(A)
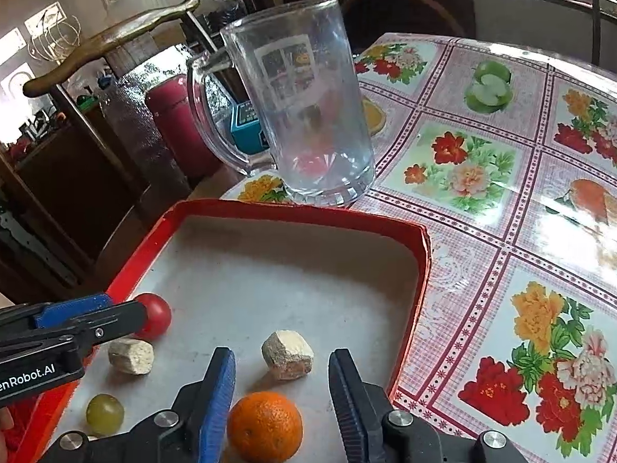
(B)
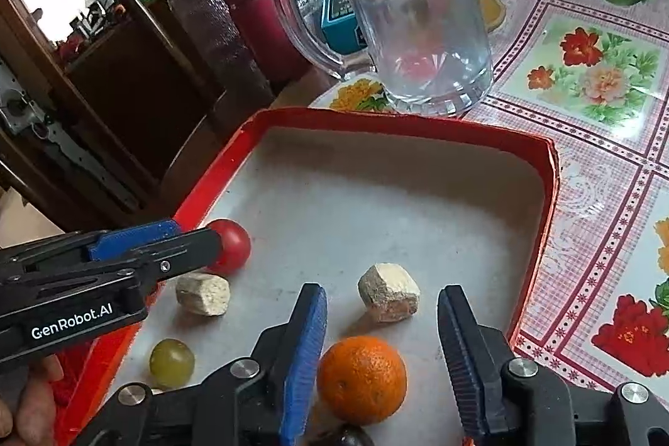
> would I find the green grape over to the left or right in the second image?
left
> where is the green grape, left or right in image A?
left
